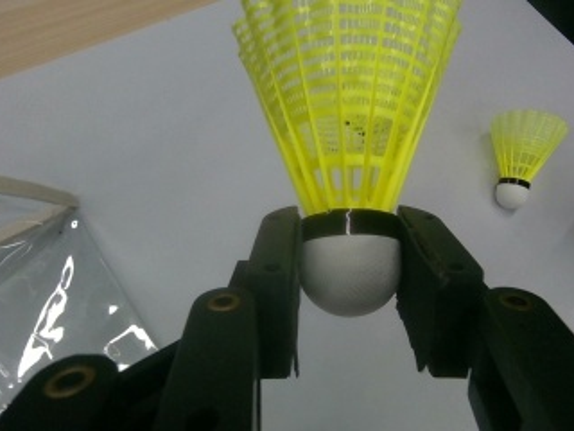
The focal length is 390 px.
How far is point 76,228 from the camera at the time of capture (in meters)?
0.28

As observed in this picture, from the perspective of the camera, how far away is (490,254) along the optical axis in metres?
0.33

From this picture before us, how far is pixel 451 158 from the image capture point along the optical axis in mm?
355

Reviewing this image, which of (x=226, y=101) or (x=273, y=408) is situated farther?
(x=226, y=101)

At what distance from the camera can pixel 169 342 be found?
260 mm

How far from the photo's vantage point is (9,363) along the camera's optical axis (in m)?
0.24

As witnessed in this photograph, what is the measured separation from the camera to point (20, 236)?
0.852 feet

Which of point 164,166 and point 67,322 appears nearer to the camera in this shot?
point 67,322

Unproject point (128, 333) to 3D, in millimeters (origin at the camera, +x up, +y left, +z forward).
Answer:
(-75, 101, 255)

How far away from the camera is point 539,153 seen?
32.4 centimetres

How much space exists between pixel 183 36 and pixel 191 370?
13.88 inches

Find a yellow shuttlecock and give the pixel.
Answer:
(348, 135)

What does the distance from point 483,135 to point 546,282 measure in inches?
5.87

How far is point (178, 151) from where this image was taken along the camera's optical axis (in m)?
0.31

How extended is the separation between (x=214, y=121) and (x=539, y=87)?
355 mm

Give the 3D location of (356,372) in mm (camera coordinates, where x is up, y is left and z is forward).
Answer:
(-111, -49, 272)

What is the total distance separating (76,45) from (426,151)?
317mm
